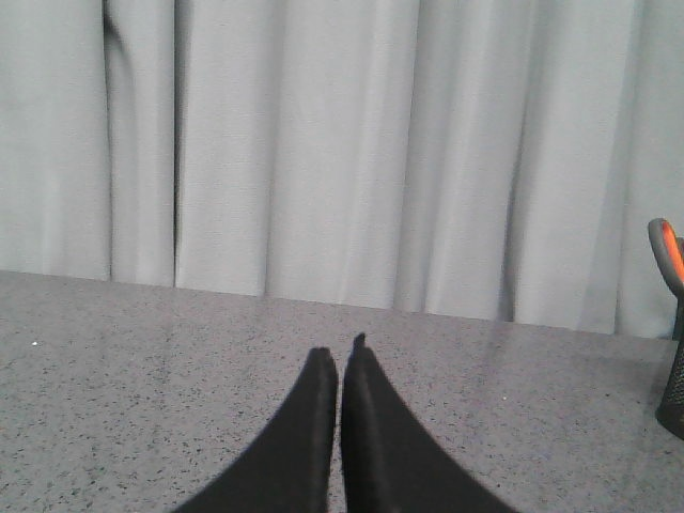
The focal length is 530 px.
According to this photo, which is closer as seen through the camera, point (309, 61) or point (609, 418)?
point (609, 418)

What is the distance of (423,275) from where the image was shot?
2.163 feet

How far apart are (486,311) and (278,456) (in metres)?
0.629

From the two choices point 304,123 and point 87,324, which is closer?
point 87,324

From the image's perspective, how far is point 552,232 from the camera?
636mm

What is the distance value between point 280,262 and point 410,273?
0.537ft

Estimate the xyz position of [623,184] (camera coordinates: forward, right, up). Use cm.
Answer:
(62.9, 33.2, 6.0)

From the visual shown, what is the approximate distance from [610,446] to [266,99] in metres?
0.466

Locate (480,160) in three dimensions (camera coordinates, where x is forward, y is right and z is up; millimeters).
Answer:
(622, 162, 88)

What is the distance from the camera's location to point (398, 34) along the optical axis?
55.0 centimetres

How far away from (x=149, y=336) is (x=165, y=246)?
0.494 ft

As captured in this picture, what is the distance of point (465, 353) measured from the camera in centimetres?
54.1

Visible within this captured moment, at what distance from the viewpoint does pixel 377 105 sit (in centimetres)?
56.4

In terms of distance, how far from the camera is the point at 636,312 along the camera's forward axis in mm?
704

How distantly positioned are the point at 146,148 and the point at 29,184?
0.141 metres

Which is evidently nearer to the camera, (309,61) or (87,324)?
(87,324)

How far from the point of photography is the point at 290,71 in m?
0.609

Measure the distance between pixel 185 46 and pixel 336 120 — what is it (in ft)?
0.597

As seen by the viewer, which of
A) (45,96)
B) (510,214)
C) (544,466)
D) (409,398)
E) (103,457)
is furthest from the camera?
(510,214)

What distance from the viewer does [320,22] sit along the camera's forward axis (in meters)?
0.593

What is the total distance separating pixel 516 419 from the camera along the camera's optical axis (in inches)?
16.69

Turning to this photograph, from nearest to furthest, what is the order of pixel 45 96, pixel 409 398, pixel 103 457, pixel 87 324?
pixel 103 457, pixel 409 398, pixel 87 324, pixel 45 96

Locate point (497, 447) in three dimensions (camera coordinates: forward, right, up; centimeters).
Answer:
(38.4, 11.2, -15.3)
